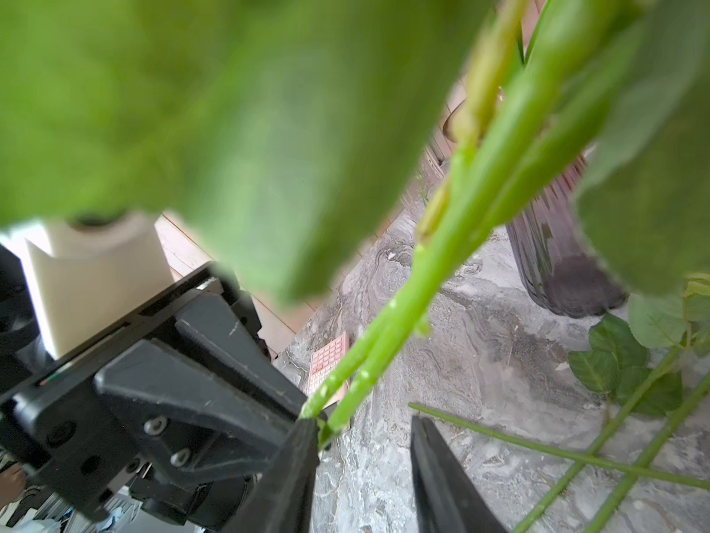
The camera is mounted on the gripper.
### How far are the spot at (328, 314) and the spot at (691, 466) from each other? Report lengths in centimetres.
approximately 53.7 centimetres

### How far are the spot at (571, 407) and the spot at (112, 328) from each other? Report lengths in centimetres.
approximately 32.6 centimetres

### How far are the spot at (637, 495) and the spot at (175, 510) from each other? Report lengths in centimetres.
approximately 45.9 centimetres

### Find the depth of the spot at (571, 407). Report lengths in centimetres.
approximately 25.3 centimetres

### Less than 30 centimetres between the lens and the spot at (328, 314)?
nope

